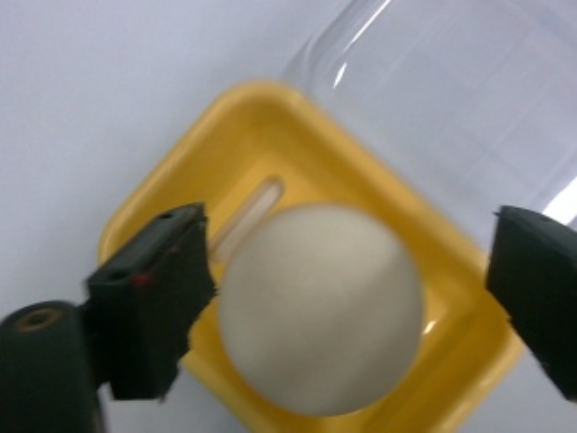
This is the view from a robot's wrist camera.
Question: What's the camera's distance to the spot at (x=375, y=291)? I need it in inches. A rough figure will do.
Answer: Depth: 4 in.

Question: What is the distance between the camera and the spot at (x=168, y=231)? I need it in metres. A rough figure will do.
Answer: I'd say 0.09 m.

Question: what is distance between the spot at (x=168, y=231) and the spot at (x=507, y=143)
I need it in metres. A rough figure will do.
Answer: roughly 0.14 m

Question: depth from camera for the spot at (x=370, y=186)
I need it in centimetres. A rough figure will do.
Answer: That's 13 cm.

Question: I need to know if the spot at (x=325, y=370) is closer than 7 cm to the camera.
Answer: no

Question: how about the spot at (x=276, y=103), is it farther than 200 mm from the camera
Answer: no

